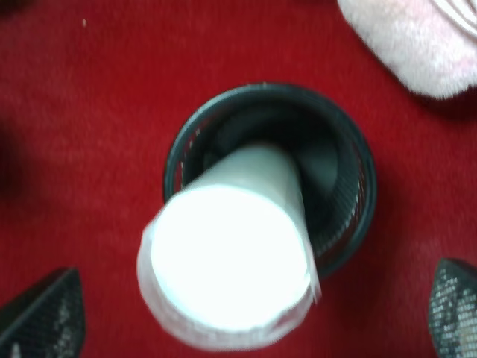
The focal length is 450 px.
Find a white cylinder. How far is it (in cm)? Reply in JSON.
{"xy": [227, 277], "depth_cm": 13.0}
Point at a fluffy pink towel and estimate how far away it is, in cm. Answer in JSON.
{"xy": [425, 39], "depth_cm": 20.7}
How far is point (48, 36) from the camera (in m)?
0.280
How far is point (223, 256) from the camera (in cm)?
12.9
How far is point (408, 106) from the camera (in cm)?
26.6
